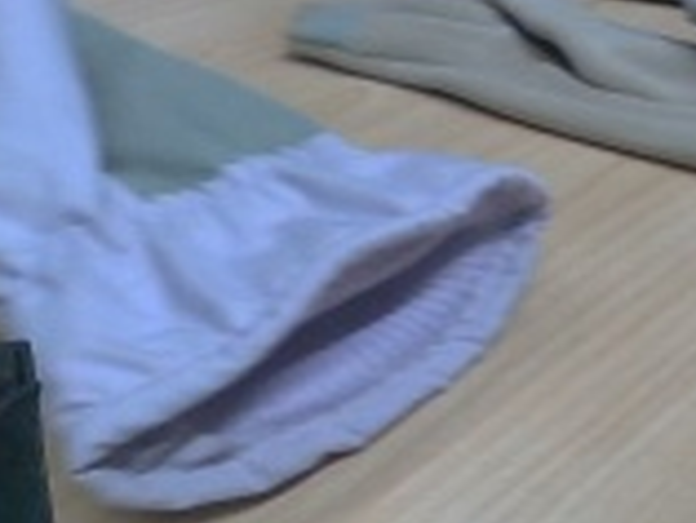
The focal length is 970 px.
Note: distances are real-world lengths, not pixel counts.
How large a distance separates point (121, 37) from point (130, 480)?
0.588ft

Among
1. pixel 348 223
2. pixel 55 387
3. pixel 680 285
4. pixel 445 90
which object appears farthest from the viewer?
pixel 445 90

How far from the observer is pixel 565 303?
0.230 m

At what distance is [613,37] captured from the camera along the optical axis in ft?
1.060

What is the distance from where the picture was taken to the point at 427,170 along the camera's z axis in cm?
21.2

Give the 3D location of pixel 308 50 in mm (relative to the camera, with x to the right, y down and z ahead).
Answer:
(-13, -75, 357)

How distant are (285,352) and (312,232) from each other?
0.025 metres

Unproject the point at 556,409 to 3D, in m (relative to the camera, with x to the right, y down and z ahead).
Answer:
(0.044, 0.031, 0.197)

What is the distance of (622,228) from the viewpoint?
10.18 inches

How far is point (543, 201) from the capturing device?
0.712ft

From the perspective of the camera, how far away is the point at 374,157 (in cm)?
22.4

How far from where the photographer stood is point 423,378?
20.1 cm

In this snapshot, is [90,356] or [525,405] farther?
[525,405]

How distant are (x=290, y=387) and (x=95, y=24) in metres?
0.175

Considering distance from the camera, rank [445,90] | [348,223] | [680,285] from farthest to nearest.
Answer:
[445,90]
[680,285]
[348,223]

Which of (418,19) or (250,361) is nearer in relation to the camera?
(250,361)

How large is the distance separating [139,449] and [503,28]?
227 millimetres

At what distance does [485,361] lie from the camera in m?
0.212

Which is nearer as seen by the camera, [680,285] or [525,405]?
[525,405]

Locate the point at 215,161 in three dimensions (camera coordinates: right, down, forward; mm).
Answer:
(-31, -23, 232)

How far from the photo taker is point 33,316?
18.2cm

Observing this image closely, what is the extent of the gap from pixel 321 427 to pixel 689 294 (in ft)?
0.336

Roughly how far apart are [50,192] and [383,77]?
161 millimetres
